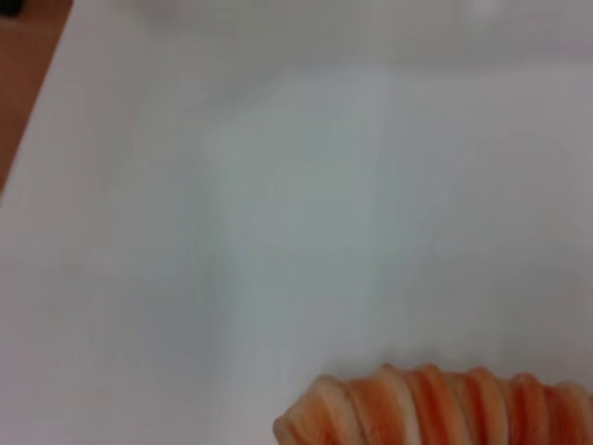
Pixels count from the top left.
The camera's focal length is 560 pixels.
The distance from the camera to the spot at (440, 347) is 217 millimeters.
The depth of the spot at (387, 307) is 221 millimeters.
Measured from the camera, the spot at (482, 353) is 218 millimeters away.
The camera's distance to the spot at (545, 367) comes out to 218 millimeters.
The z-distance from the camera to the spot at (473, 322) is 222 millimeters.
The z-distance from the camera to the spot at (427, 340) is 218 millimeters.
